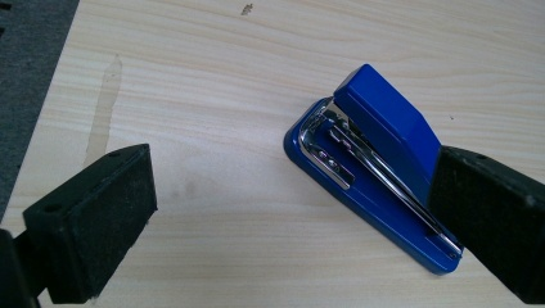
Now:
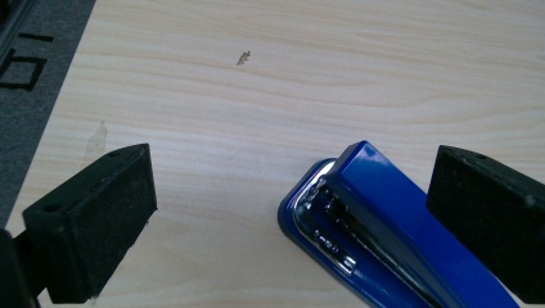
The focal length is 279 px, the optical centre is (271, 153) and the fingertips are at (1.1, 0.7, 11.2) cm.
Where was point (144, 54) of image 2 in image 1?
out of view
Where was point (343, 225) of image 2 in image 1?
[344, 144]
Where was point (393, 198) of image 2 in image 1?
[390, 108]
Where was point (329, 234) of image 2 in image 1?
[331, 154]
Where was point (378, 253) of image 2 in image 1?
[376, 168]
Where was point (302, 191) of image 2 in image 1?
[306, 121]
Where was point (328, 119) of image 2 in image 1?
[324, 68]
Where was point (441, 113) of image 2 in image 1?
[417, 70]
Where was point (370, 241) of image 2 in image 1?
[369, 158]
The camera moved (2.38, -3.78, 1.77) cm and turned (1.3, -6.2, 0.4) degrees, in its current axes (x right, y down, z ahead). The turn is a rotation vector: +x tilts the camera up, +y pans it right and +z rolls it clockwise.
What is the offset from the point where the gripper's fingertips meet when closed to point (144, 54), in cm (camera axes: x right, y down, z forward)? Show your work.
In image 1: out of view, so can't triangulate
Depth by eye ≈ 18.8 cm
Right of the camera = (x - centre x) × depth / focal length = (144 - 271) × 18.8 / 279 = -8.6 cm
Down from the camera = (y - centre y) × depth / focal length = (54 - 153) × 18.8 / 279 = -6.7 cm
Offset = (right, down, depth) - fingertips = (-8.6, -6.7, 18.8) - (1.1, 0.7, 11.2) = (-9.7, -7.4, 7.6) cm
Between the fingers? no
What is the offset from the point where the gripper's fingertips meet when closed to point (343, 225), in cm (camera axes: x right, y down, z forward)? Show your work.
In image 1: (344, 144)
Lens distortion: small
With the camera's turn undone = (344, 144) rotated by (-1.3, 6.2, -0.4) degrees = (377, 149)
Disparity in y = 149 - 225 = -76 px
Pixels from centre = 149 - 153 = -4 px
Depth = (focal length × move down - pixels from centre × move ahead) / disparity = (279 × (-3.78) - (-4) × 1.77) / (-76) = (-1054.62 - (-7.08)) / (-76) = -1047.54 / (-76) = 13.8 cm
Right of the camera = (x - centre x) × depth / focal length = (343 - 271) × 13.8 / 279 = 3.6 cm
Down from the camera = (y - centre y) × depth / focal length = (225 - 153) × 13.8 / 279 = 3.6 cm
Offset = (right, down, depth) - fingertips = (3.6, 3.6, 13.8) - (1.1, 0.7, 11.2) = (2.5, 2.9, 2.6) cm
Between the fingers? no
